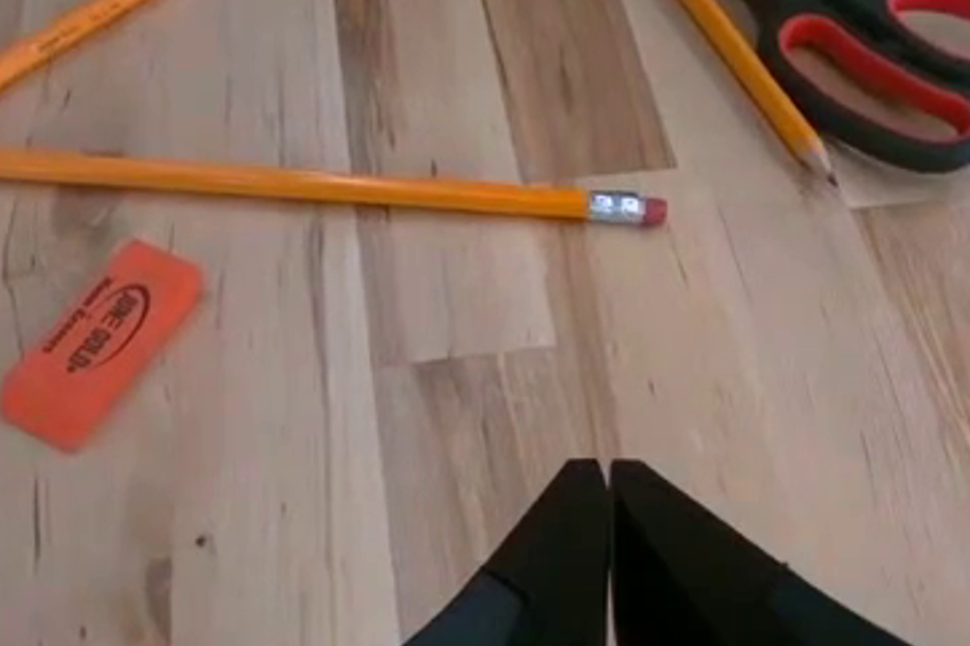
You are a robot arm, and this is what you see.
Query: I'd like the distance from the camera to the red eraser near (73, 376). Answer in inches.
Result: Around 7.4 in.
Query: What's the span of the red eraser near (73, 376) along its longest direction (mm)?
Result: It's about 50 mm long.
